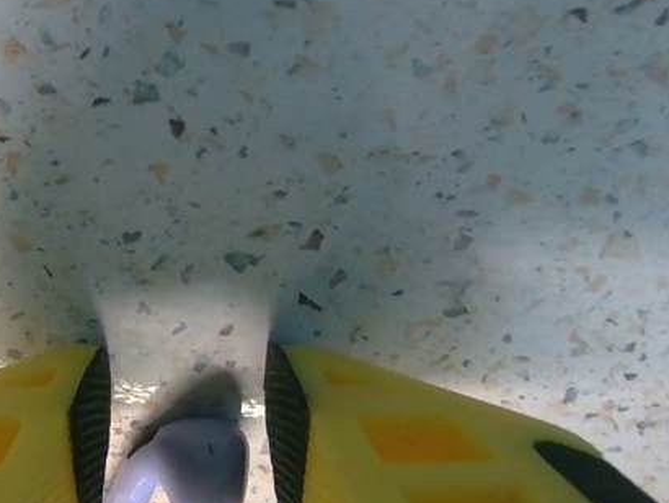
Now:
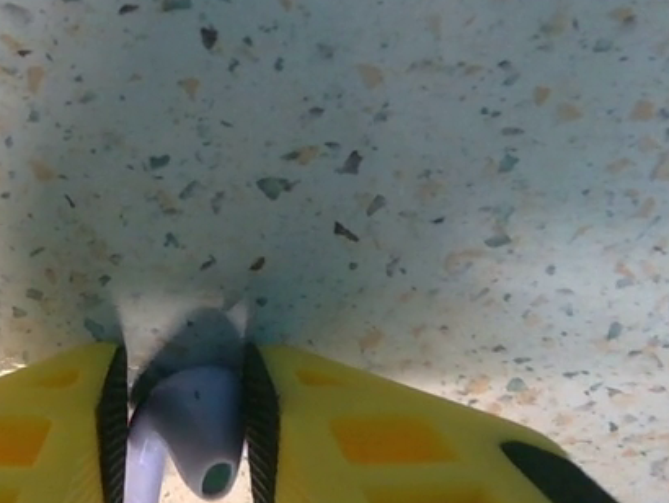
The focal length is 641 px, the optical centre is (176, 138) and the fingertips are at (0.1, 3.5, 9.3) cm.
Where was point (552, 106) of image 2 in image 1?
[504, 191]
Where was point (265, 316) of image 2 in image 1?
[234, 376]
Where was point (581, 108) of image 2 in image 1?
[532, 193]
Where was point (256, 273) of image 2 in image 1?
[225, 338]
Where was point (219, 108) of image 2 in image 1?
[188, 190]
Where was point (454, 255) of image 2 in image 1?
[414, 324]
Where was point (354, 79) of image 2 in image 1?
[315, 165]
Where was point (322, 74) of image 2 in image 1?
[284, 161]
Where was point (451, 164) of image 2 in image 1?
[408, 242]
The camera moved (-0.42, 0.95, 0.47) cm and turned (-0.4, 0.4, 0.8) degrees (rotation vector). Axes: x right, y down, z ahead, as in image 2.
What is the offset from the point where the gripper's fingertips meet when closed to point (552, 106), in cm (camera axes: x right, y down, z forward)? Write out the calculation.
In image 1: (504, 191)
Lens distortion: small
Without the rotation = (504, 191) rotated by (0.4, -0.4, -0.8) degrees = (499, 182)
Shift in y = 182 - 106 = 76 px
Pixels from centre = 182 - 138 = 44 px
Depth = (focal length * move down - pixels from centre * move ahead) / shift = (641 * 0.95 - 44 * 0.47) / 76 = (608.95 - 20.68) / 76 = 588.27 / 76 = 7.7 cm
Right of the camera = (x - centre x) * depth / focal length = (552 - 176) * 7.7 / 641 = 4.5 cm
Down from the camera = (y - centre y) * depth / focal length = (106 - 138) * 7.7 / 641 = -0.4 cm
From the fingertips = (right, down, depth) - fingertips = (4.5, -0.4, 7.7) - (0.1, 3.5, 9.3) = (4.4, -3.9, -1.6) cm
Between the fingers? no
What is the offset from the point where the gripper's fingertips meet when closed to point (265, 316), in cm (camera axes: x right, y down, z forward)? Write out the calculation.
In image 1: (234, 376)
Lens distortion: small
Without the rotation = (234, 376) rotated by (0.4, -0.4, -0.8) degrees = (233, 370)
Shift in y = 370 - 316 = 54 px
Pixels from centre = 370 - 138 = 232 px
Depth = (focal length * move down - pixels from centre * move ahead) / shift = (641 * 0.95 - 232 * 0.47) / 54 = (608.95 - 109.04) / 54 = 499.91 / 54 = 9.3 cm
Right of the camera = (x - centre x) * depth / focal length = (265 - 176) * 9.3 / 641 = 1.3 cm
Down from the camera = (y - centre y) * depth / focal length = (316 - 138) * 9.3 / 641 = 2.6 cm
From the fingertips = (right, down, depth) - fingertips = (1.3, 2.6, 9.3) - (0.1, 3.5, 9.3) = (1.2, -0.9, 0.0) cm
Between the fingers? yes
